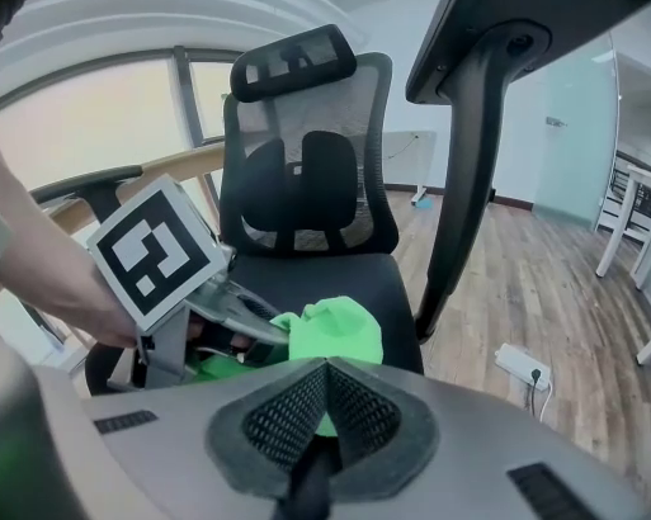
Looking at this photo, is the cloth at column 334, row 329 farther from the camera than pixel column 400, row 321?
No

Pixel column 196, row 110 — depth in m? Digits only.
1.167

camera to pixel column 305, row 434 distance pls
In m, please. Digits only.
0.073

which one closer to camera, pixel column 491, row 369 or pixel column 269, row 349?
pixel column 269, row 349

